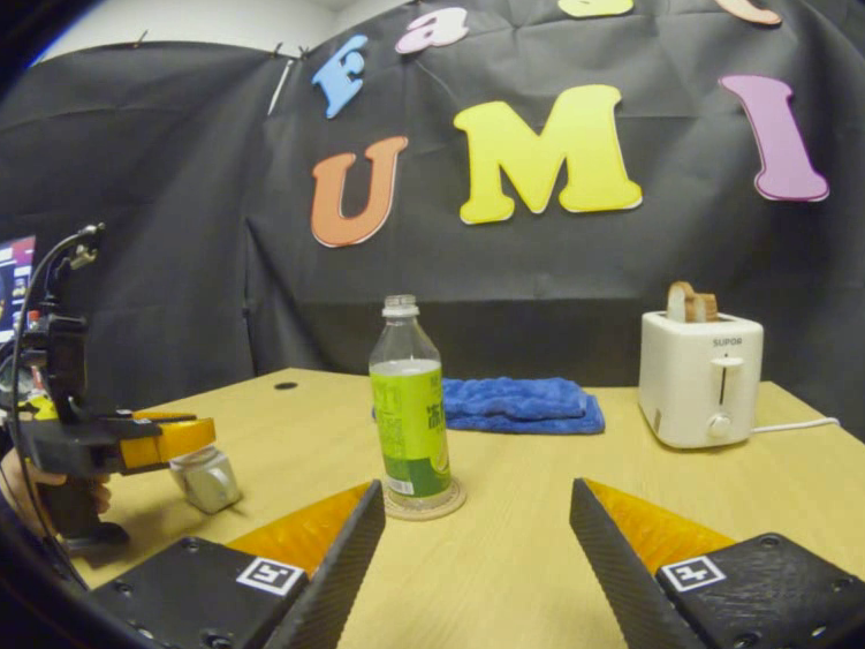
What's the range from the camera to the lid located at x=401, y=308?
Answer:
I'd estimate 30 cm.
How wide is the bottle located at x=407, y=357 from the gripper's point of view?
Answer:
6 cm wide.
